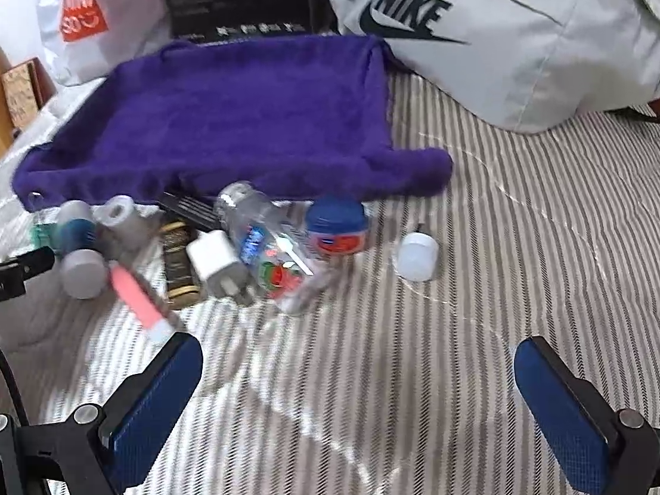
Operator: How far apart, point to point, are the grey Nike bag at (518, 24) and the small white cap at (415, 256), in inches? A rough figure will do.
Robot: They're about 8 inches apart.
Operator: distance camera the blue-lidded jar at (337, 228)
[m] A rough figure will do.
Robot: About 0.21 meters.
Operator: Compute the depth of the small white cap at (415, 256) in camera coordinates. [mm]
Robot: Roughly 211 millimeters.
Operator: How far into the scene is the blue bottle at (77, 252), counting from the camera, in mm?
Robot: Depth: 193 millimeters.
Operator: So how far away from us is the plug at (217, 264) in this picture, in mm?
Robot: 198 millimeters from the camera.
